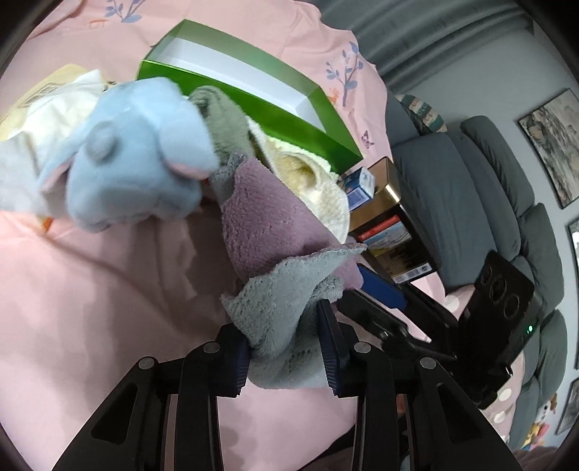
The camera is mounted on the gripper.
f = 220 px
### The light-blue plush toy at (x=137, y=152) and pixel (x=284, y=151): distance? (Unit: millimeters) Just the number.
147

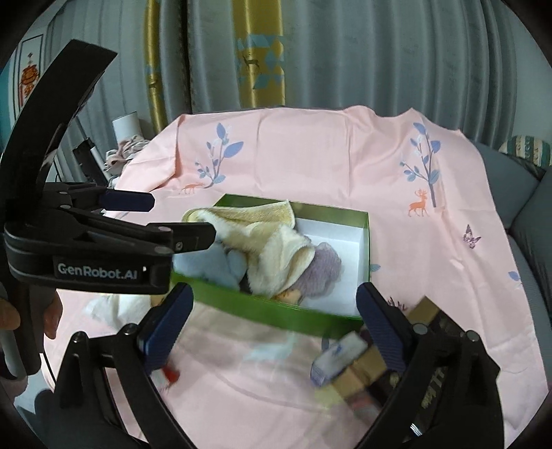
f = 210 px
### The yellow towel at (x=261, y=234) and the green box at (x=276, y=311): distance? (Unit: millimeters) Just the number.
96

